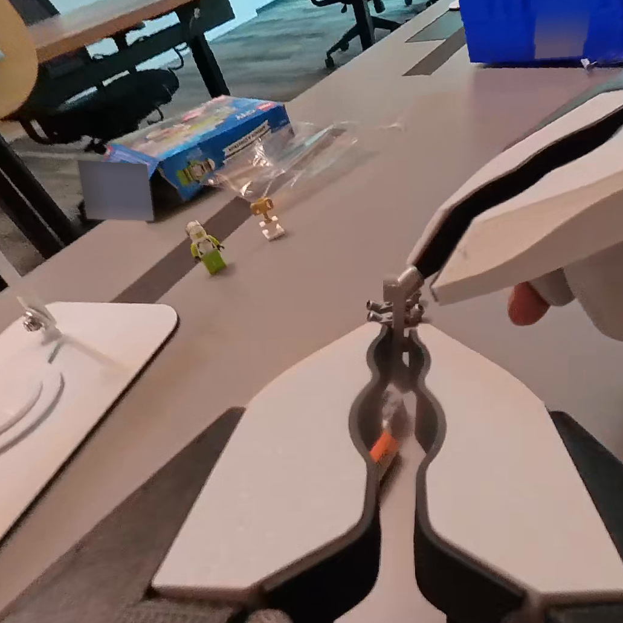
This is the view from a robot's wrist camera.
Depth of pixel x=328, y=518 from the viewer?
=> 0.070 metres
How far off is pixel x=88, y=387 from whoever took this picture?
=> 0.362 metres
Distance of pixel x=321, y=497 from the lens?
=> 0.074 metres
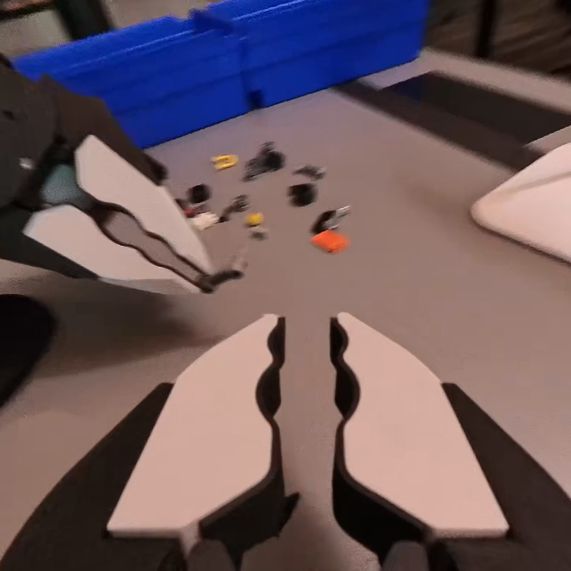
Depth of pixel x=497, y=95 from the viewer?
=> 0.500 metres
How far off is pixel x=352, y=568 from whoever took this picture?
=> 0.148 metres
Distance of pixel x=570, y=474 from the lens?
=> 0.158 metres
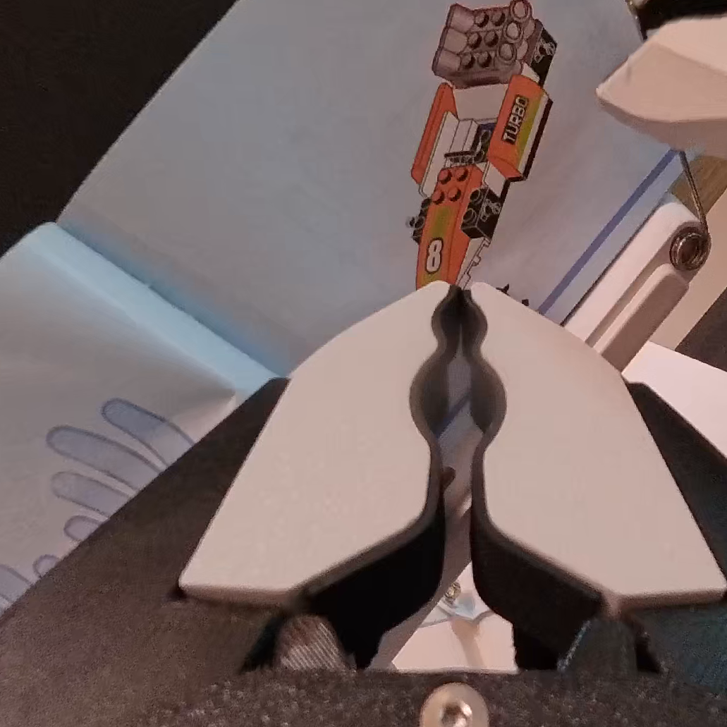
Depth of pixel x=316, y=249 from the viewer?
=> 0.127 metres
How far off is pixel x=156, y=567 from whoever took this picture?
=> 0.072 metres
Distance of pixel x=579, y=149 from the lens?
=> 0.130 metres
